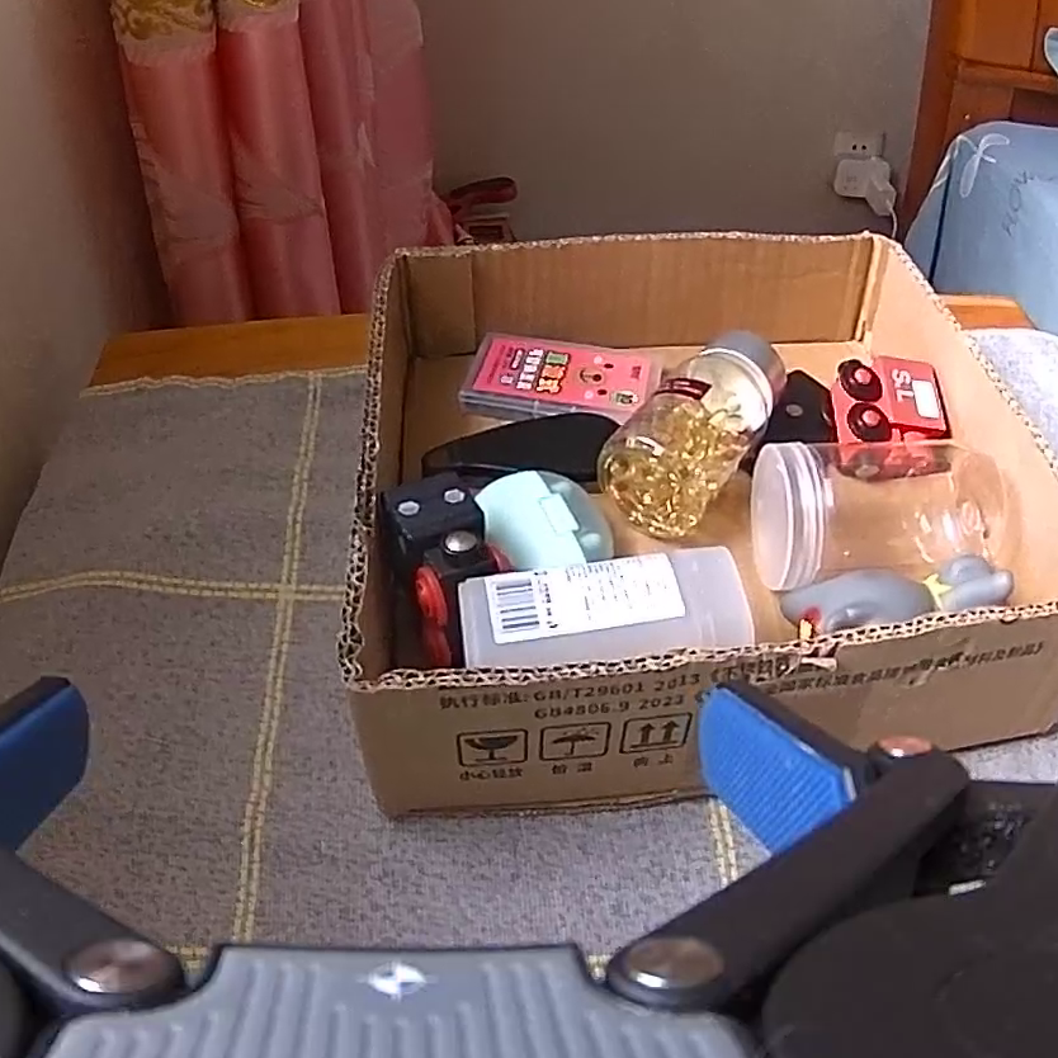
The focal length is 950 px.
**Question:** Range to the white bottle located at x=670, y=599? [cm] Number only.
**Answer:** 25.8

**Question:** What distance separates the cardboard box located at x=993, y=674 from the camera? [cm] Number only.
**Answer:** 24.7

